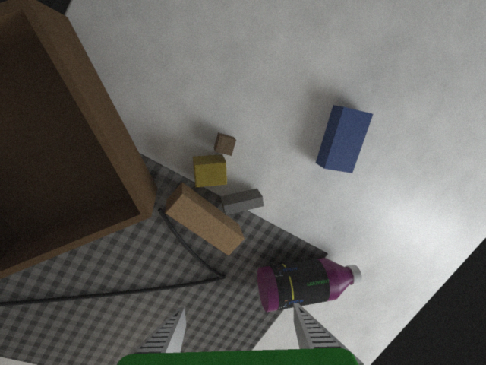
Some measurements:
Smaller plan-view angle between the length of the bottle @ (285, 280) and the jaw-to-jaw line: 1°
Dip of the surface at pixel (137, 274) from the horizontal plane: 0°
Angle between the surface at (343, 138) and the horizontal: 0°
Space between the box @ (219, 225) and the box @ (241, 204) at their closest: 0.7 centimetres
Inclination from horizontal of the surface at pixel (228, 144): 0°
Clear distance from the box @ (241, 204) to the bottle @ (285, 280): 10.4 centimetres
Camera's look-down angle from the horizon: 66°
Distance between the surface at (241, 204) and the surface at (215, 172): 5.7 centimetres
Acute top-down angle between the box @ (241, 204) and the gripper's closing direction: 7°
